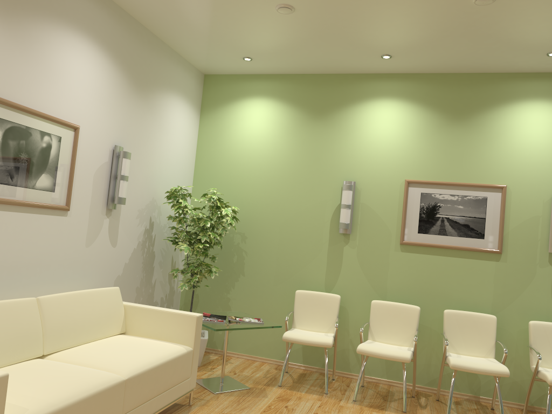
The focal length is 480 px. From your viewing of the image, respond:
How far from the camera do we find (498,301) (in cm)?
479

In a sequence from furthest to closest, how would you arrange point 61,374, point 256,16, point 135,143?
point 135,143, point 256,16, point 61,374

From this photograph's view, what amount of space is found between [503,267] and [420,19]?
101 inches

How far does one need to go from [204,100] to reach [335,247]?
243cm

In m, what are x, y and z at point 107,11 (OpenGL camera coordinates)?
(-1.45, 1.69, -4.12)

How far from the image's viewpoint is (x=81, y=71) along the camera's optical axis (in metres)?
3.87

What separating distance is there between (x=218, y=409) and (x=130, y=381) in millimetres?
1124

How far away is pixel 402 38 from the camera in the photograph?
14.3 feet

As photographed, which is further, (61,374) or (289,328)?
(289,328)

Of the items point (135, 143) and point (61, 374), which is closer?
point (61, 374)

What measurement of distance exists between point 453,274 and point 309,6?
2981 mm

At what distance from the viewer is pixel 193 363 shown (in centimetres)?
386

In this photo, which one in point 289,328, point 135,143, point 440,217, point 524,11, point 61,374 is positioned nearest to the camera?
point 61,374

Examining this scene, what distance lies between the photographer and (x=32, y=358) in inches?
120

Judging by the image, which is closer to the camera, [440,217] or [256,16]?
[256,16]

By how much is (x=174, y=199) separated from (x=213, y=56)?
1681 millimetres

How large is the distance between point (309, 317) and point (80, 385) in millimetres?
2839

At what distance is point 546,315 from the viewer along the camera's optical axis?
15.3ft

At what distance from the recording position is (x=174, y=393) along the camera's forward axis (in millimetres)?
3585

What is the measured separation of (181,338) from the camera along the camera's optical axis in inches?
153

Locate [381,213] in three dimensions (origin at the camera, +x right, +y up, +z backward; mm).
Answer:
(1144, -67, -5191)

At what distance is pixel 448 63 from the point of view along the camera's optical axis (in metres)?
4.85

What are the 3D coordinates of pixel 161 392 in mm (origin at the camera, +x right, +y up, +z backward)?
(-813, -1314, -3394)
